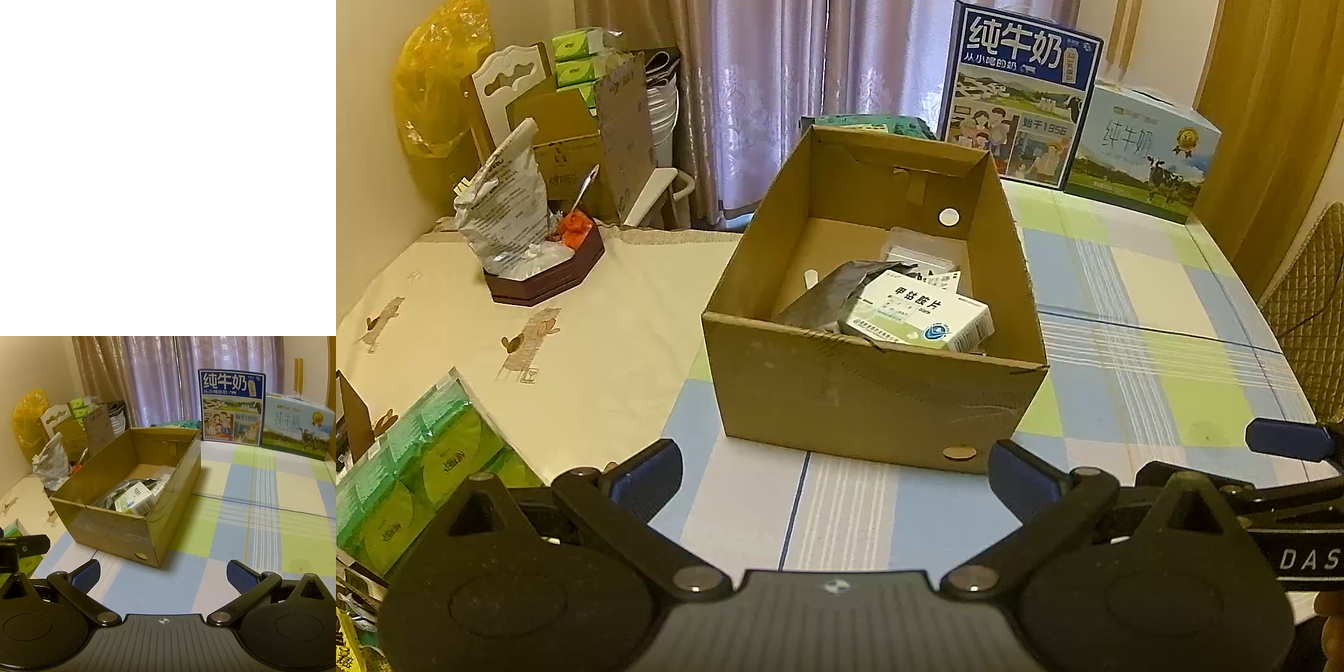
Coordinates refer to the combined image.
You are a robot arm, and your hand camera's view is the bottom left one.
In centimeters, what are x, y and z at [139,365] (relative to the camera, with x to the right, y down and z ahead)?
(-23.4, -119.4, 133.1)

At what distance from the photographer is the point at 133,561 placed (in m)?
0.347

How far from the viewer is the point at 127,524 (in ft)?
0.877

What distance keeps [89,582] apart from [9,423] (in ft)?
5.485

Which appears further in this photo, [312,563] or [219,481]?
[219,481]

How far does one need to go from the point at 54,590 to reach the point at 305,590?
11.6cm

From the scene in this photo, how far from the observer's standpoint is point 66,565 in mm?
347

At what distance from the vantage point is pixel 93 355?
133.9cm

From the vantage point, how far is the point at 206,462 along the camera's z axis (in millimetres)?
586

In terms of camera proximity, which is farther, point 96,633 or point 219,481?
point 219,481

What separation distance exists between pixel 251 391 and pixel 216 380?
4.80 inches

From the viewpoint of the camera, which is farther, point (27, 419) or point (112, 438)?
point (112, 438)

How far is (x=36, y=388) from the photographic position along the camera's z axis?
3.578ft

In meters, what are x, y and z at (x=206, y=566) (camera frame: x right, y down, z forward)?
(0.069, 0.109, 0.327)

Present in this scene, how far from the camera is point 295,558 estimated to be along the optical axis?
1.008 feet

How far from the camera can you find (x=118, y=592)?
0.299 metres

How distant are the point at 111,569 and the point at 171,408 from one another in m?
1.577
